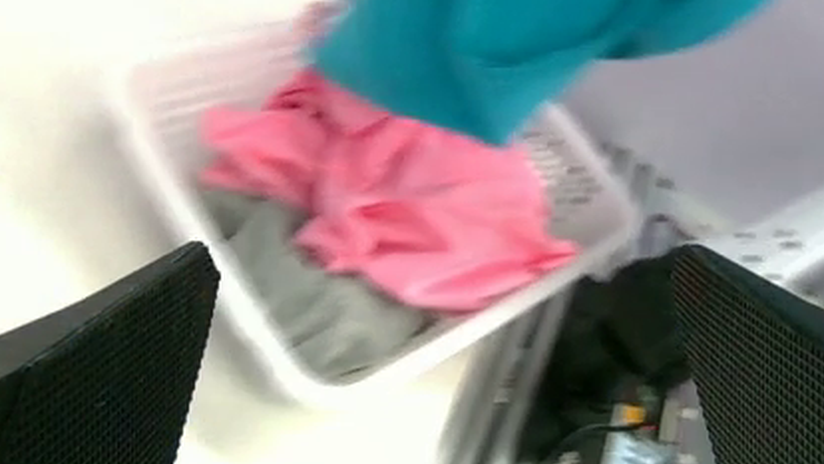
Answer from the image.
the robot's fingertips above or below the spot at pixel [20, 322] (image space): Above
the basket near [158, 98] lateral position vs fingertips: Left 19 cm
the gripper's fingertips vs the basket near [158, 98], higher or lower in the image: Lower
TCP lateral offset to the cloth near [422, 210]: Left 2 cm
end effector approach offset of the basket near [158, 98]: 28 cm
